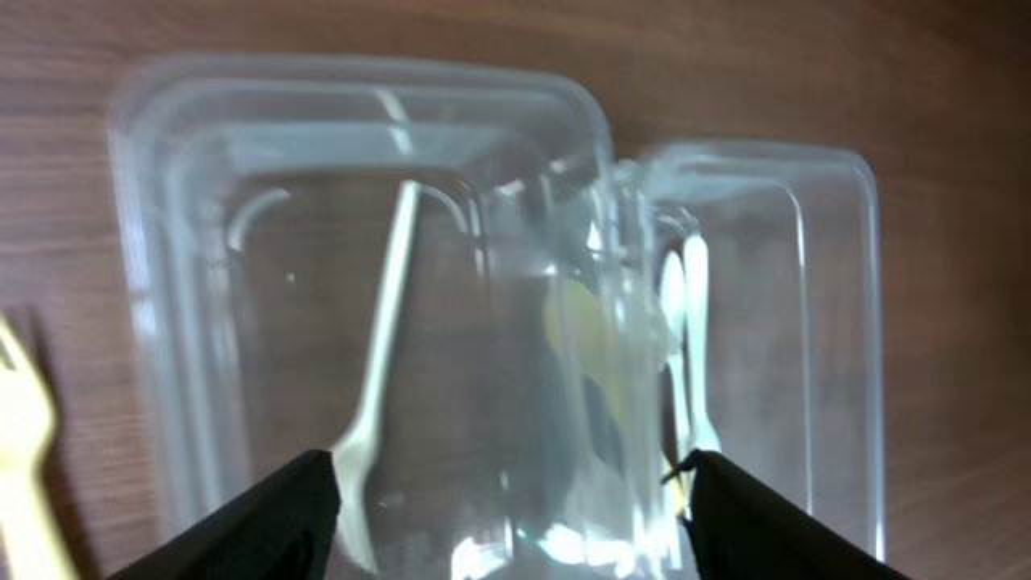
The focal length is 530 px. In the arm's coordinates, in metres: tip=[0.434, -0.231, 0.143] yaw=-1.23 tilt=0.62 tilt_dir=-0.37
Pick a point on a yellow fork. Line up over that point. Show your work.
Yellow fork: pixel (37, 555)
Going straight down, the gripper lands at: (368, 365)
Gap right in the picture ≈ -0.114 m
Gap up in the picture ≈ -0.060 m
Picture right, in the arm's axes = (cos(yaw), sin(yaw)) = (cos(-1.23), sin(-1.23)) = (0.334, -0.942)
Picture up, in the arm's axes = (-sin(yaw), cos(yaw)) = (0.942, 0.334)
Move = gap right · picture right + gap up · picture up = -0.114 · (0.334, -0.942) + (-0.060) · (0.942, 0.334) = (-0.095, 0.087) m
Target = tip + move = (0.434, -0.231) + (-0.095, 0.087) = (0.339, -0.144) m
Distance to move = √((-0.095)² + 0.087²) = 0.129 m
Lined up already (within 0.02 m)? 0.129 ≥ 0.02, so no
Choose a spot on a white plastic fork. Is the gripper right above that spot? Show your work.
White plastic fork: pixel (356, 450)
Going straight down, the gripper lands at: (368, 365)
Gap right in the picture ≈ -0.005 m
Gap up in the picture ≈ -0.038 m
Picture right, in the arm's axes = (cos(yaw), sin(yaw)) = (cos(-1.23), sin(-1.23)) = (0.334, -0.942)
Picture up, in the arm's axes = (-sin(yaw), cos(yaw)) = (0.942, 0.334)
Move = gap right · picture right + gap up · picture up = -0.005 · (0.334, -0.942) + (-0.038) · (0.942, 0.334) = (-0.037, -0.008) m
Target = tip + move = (0.434, -0.231) + (-0.037, -0.008) = (0.397, -0.239) m
Distance to move = √((-0.037)² + (-0.008)²) = 0.038 m
Lined up (within 0.02 m)? 0.038 ≥ 0.02, so no
